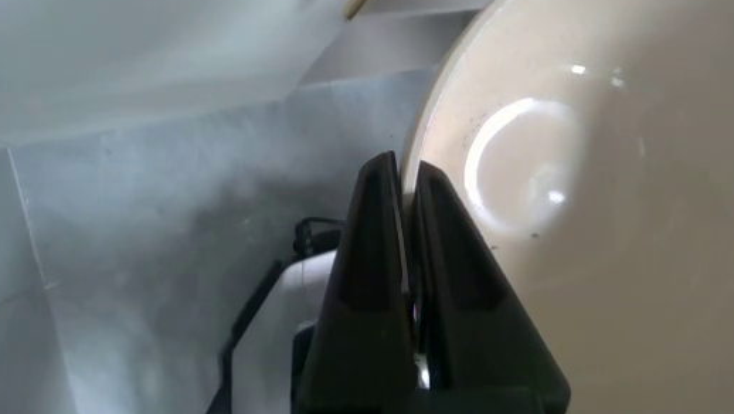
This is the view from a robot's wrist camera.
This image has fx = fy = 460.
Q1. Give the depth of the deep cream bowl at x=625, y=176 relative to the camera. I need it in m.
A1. 0.168m

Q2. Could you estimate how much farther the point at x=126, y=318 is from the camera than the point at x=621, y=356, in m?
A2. 0.640m

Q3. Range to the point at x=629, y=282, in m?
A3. 0.168m

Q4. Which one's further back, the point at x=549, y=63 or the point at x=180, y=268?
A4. The point at x=180, y=268

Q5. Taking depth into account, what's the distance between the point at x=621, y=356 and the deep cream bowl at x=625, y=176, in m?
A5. 0.064m

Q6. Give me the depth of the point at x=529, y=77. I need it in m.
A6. 0.151m

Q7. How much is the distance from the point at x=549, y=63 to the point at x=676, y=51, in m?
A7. 0.041m

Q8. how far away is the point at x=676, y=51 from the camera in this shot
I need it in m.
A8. 0.146m

